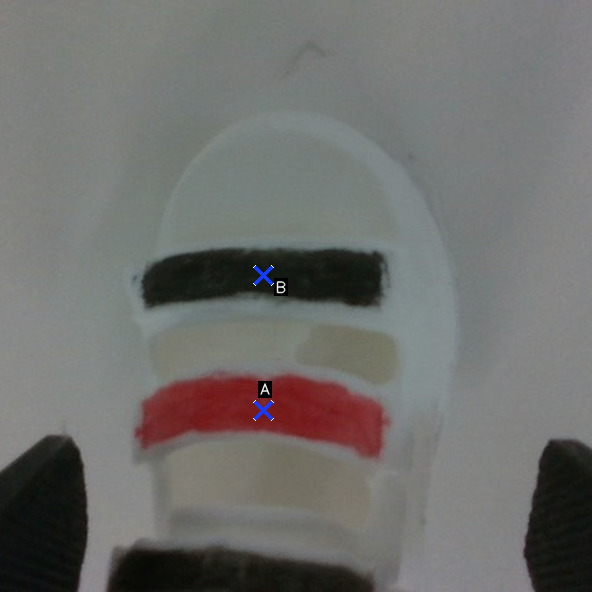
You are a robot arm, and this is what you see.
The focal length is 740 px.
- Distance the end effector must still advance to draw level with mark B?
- 2.6 cm
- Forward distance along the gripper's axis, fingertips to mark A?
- 0.9 cm
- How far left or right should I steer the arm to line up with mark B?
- 0.7 cm to the left
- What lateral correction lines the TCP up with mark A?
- 0.7 cm to the left
